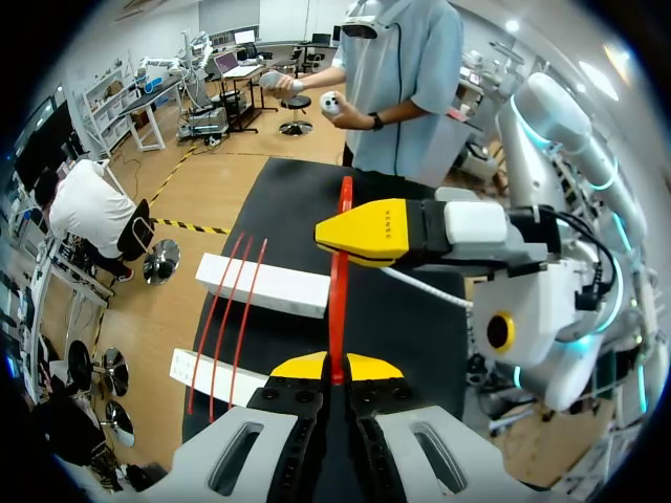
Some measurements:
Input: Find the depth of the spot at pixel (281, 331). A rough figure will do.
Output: Roughly 47 centimeters
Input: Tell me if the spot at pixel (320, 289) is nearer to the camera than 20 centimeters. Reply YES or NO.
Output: NO
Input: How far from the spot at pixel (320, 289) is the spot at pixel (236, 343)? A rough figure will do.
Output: Roughly 24 centimeters
